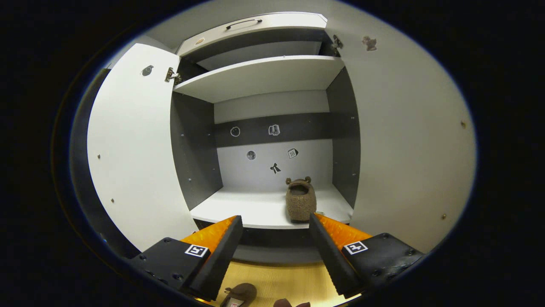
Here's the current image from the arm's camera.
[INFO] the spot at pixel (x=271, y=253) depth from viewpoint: 35.5cm
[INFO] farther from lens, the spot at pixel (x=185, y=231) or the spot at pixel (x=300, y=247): the spot at pixel (x=300, y=247)
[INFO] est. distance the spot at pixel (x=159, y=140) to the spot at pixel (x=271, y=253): 52.1cm
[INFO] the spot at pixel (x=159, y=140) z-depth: 25.8cm
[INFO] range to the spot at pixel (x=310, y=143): 53.4cm
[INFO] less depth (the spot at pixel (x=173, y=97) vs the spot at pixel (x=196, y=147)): the spot at pixel (x=173, y=97)
